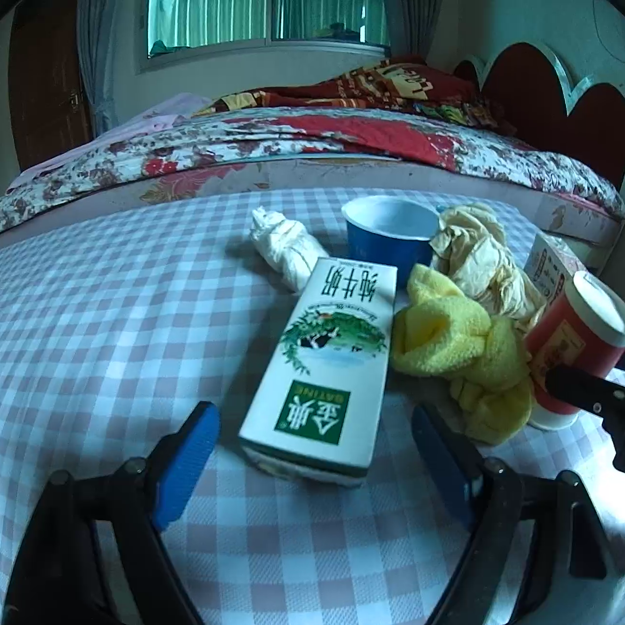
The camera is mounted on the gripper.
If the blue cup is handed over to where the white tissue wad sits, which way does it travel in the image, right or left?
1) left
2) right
1) left
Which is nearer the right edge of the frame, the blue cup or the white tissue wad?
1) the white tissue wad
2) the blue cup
2) the blue cup
